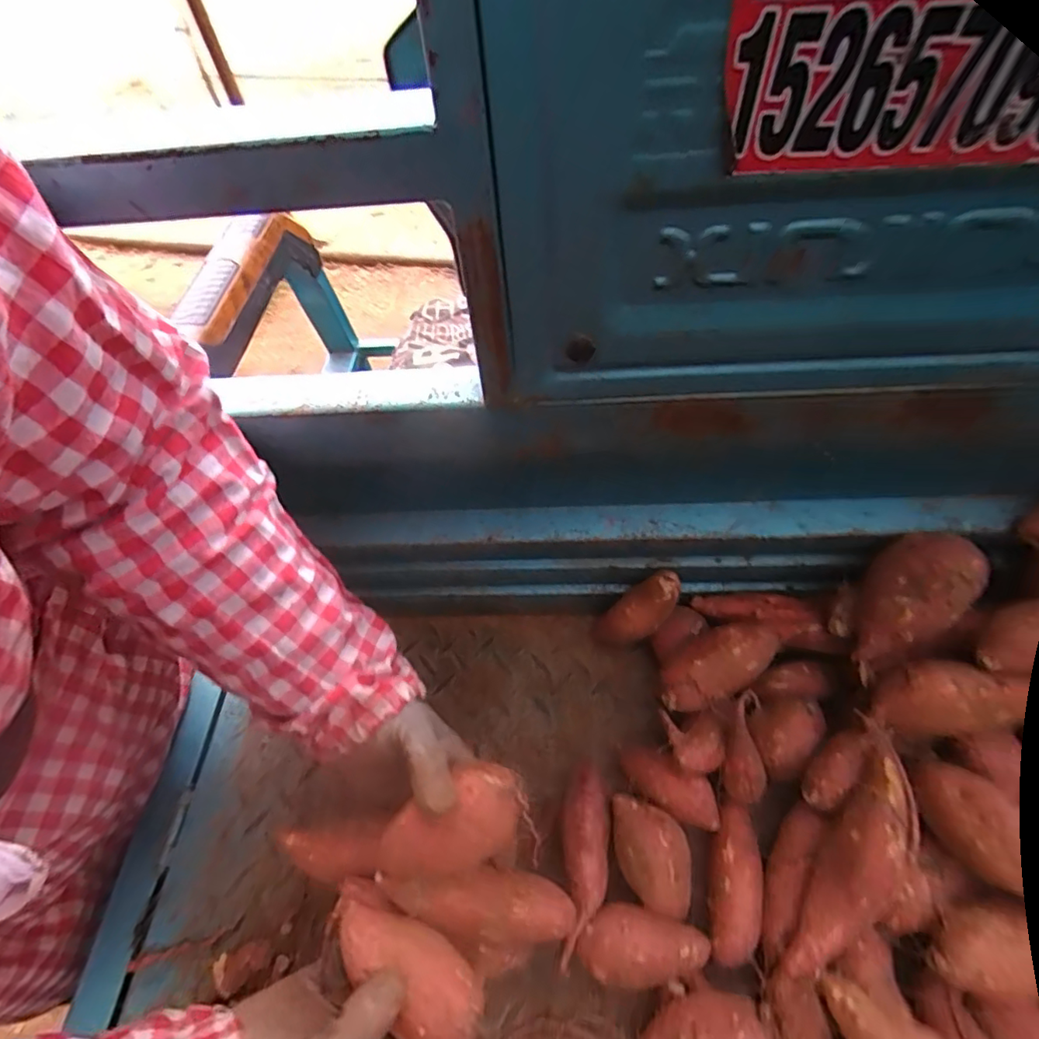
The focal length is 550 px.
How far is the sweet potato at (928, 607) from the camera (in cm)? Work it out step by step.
Endpoints: (853, 648), (990, 567)
True span: about 12.3 cm
Span in the image = sqrt((990 - 853)^2 + (648 - 567)^2) = 159 px
Depth = focal length * true span / span in the image = 550 * 12.3 / 159 = 42.5 cm
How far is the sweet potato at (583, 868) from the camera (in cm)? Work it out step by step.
Endpoints: (568, 786), (565, 972)
True span: about 14.5 cm
Span in the image = sqrt((568 - 565)^2 + (972 - 786)^2) = 186 px
Depth = focal length * true span / span in the image = 550 * 14.5 / 186 = 42.9 cm
